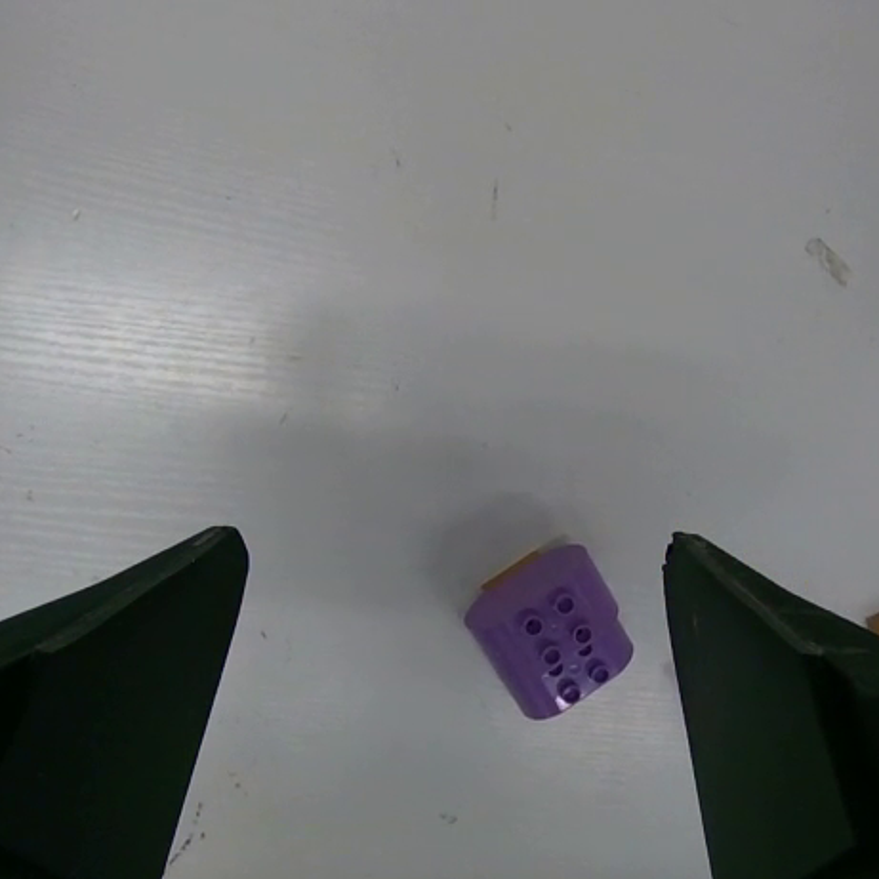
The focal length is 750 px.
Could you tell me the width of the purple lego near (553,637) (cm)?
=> around 5.9 cm
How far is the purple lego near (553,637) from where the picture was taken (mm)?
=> around 315 mm
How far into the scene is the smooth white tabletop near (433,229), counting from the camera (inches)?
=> around 12.9 in
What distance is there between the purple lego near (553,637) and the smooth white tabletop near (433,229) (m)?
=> around 0.183 m
